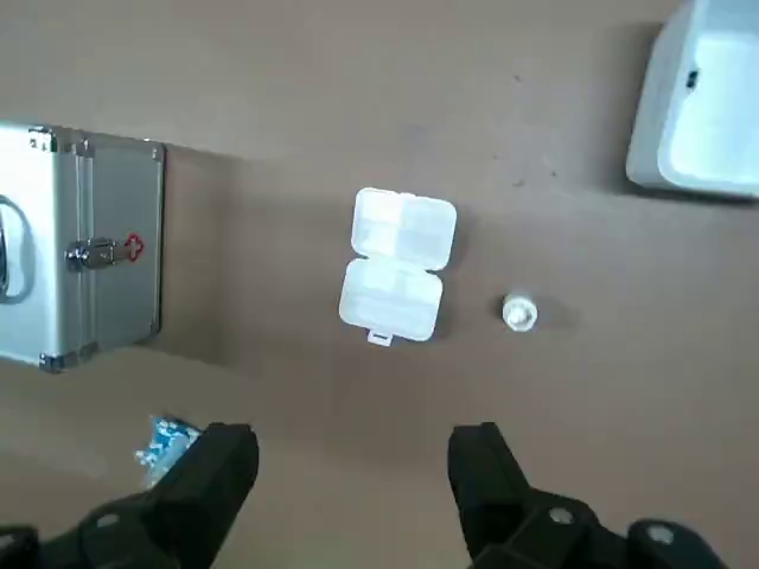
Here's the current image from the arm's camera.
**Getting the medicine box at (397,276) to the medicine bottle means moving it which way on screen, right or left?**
right

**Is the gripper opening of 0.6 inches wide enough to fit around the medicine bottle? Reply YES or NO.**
NO

